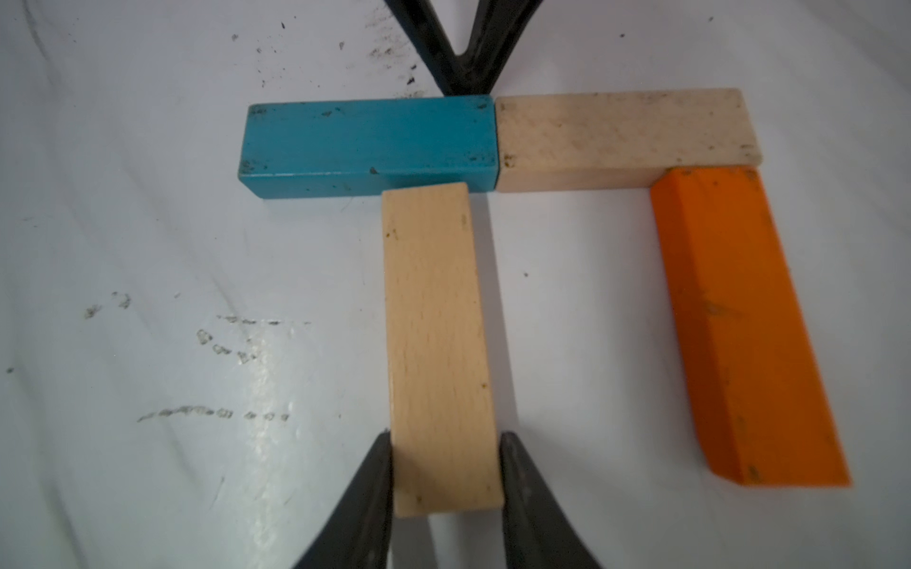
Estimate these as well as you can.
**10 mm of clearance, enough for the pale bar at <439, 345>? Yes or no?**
no

